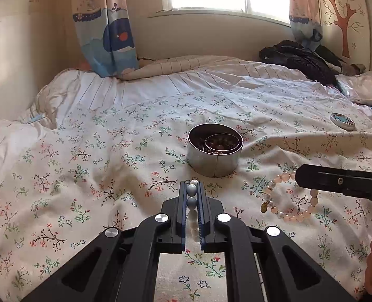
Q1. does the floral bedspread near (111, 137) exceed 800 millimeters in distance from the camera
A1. No.

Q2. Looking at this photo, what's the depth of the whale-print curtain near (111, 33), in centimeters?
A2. About 67.5 centimeters.

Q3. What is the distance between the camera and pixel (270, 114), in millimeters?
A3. About 389 millimeters.

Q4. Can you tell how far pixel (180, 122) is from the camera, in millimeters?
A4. About 383 millimeters.

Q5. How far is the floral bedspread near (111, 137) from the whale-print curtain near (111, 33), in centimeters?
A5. About 74.5 centimeters.

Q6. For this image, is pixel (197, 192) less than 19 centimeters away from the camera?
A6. Yes.

